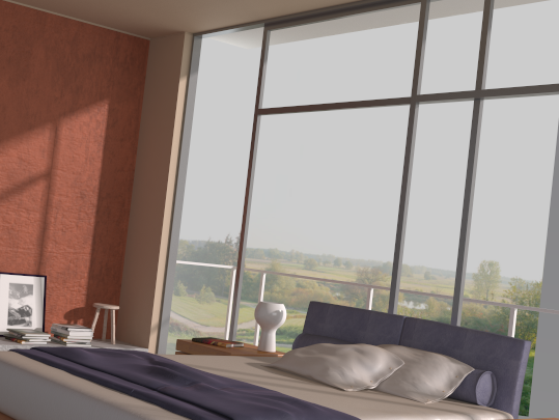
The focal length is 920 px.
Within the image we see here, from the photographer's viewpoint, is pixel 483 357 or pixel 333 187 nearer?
pixel 483 357

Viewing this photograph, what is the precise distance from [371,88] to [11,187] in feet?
60.8

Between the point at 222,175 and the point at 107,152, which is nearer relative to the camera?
the point at 107,152

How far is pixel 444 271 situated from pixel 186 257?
7.03 metres

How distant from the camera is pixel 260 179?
995 inches

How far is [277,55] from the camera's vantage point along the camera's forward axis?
25.4m

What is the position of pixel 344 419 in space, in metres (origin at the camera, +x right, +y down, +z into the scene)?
(0.28, 0.90, 3.99)

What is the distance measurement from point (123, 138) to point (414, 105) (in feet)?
10.8

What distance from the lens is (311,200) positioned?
25281 millimetres

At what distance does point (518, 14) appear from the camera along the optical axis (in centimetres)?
2570

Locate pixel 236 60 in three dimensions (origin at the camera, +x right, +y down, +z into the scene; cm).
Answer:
(-118, -412, 2539)

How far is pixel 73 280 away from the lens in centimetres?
830

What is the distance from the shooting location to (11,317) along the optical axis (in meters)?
7.83

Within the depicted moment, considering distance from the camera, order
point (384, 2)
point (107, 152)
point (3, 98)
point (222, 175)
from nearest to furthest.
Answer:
point (384, 2), point (3, 98), point (107, 152), point (222, 175)

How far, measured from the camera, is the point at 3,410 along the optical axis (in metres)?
4.40

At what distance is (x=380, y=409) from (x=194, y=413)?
1164 millimetres

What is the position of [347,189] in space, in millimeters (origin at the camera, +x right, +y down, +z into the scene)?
(1859, -565, 25332)

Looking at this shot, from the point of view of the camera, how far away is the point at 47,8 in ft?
26.1

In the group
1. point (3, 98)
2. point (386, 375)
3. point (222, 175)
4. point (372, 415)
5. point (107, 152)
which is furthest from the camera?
point (222, 175)

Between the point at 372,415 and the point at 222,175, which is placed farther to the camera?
the point at 222,175

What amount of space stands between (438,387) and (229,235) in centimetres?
2034

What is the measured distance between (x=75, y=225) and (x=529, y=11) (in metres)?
20.2

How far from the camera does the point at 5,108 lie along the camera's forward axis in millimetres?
7806
